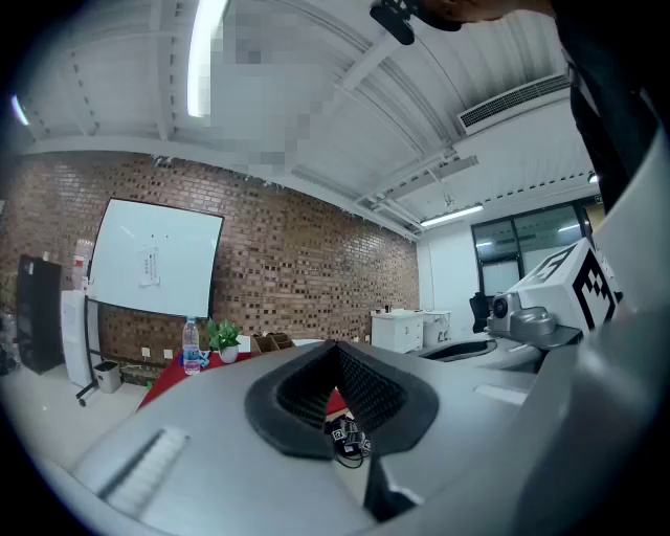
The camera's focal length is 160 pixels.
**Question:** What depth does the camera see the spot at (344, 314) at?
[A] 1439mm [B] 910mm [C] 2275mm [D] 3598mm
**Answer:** [C] 2275mm

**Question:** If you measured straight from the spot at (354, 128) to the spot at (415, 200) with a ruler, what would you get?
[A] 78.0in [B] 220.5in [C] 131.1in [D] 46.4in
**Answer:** [A] 78.0in

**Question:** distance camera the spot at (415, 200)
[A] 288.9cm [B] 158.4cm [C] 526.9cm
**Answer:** [A] 288.9cm

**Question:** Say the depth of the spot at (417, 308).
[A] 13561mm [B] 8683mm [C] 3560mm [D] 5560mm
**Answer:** [C] 3560mm

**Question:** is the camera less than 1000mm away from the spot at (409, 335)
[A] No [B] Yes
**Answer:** [A] No

